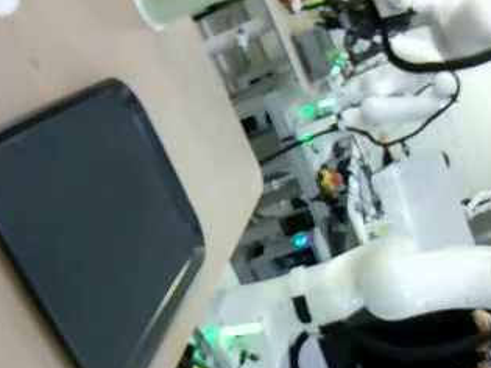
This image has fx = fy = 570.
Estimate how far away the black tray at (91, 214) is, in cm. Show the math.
Actual span: about 26.3 cm
Edge pixels: (39, 112), (158, 345)
Span in pixels = sqrt((158 - 39)^2 + (345 - 112)^2) = 262 px
Depth = focal length * actual span / span in pixels = 570 * 26.3 / 262 = 57.2 cm
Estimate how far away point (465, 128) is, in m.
4.68
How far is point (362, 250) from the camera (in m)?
1.00
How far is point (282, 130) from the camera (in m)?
2.37
